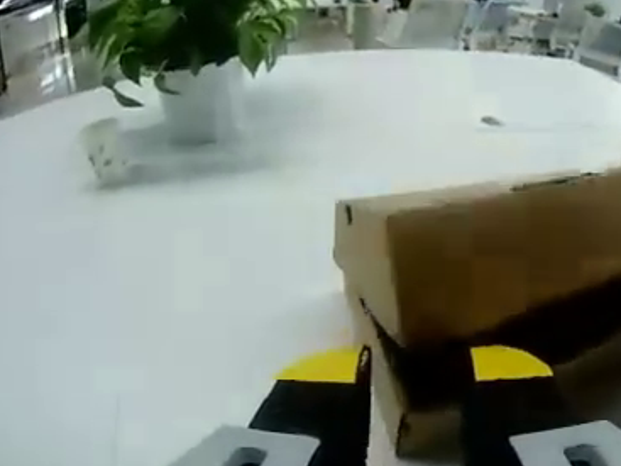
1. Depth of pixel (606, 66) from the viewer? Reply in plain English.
The camera is 75.9in from pixel (606, 66).
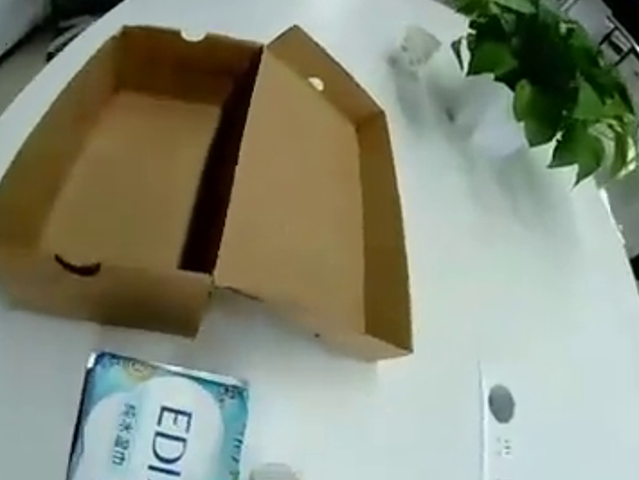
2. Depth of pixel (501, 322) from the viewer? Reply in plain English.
The camera is 15.5in from pixel (501, 322).
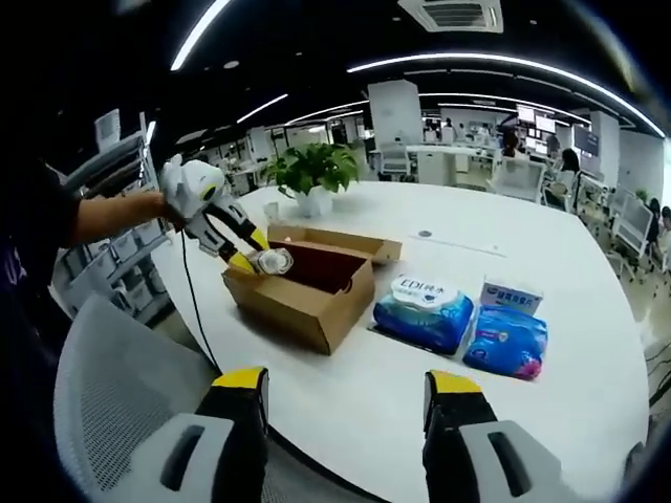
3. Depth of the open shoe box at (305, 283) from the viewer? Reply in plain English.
The camera is 19.8in from the open shoe box at (305, 283).
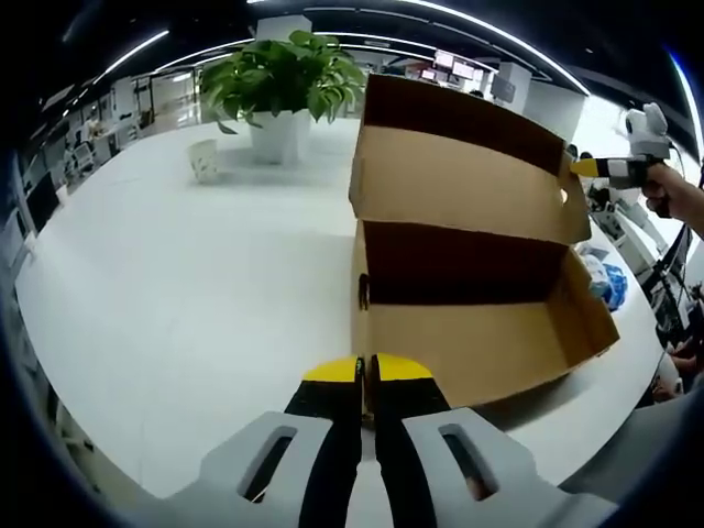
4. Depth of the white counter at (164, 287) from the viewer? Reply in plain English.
The camera is 8.4in from the white counter at (164, 287).
